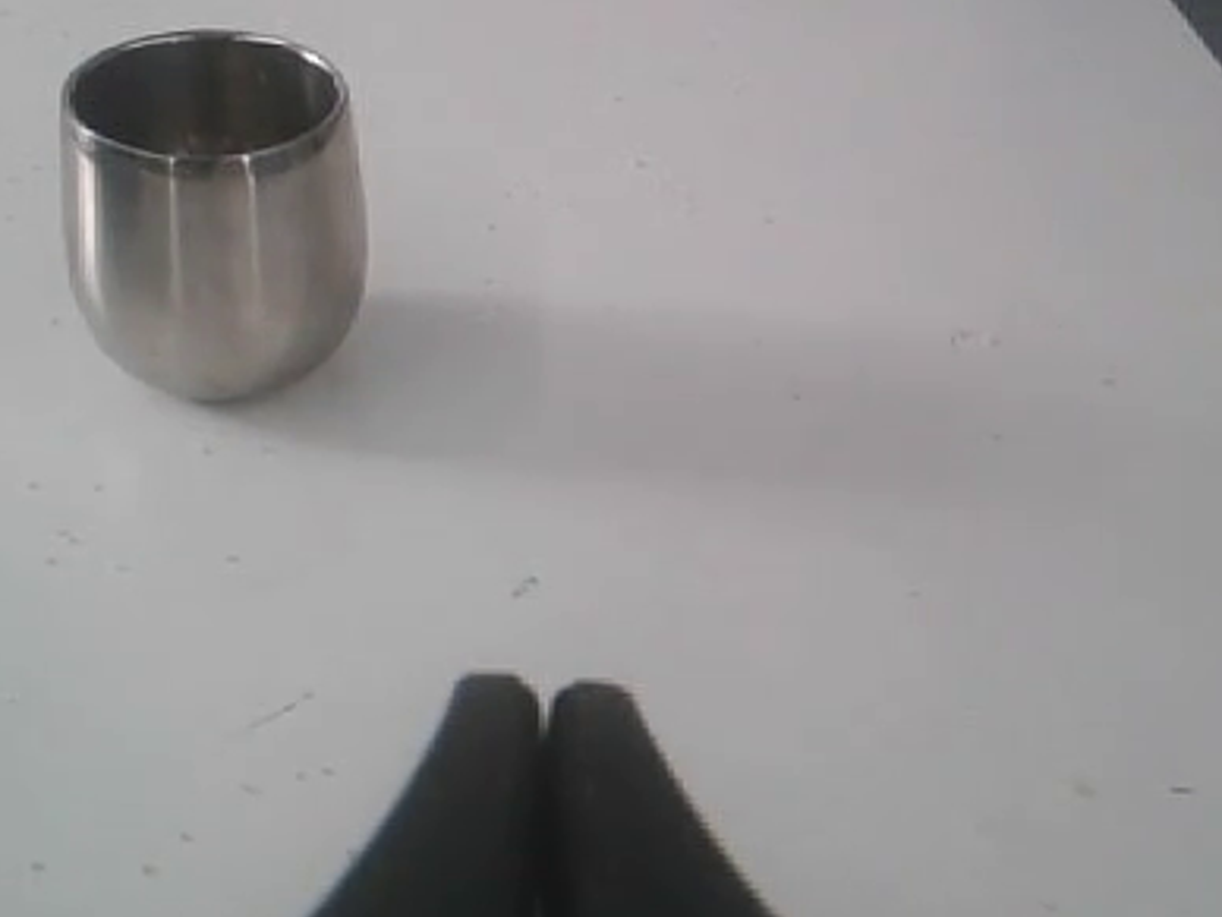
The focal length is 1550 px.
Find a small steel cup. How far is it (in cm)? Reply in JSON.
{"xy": [215, 206], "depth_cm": 35.3}
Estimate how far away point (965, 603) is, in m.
0.355
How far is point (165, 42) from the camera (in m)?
0.393
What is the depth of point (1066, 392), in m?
0.423
